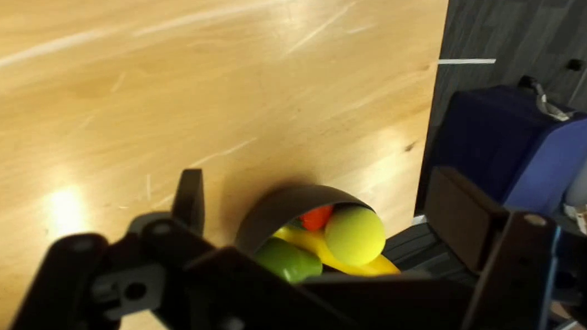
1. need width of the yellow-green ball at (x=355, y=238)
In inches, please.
roughly 2.4 in
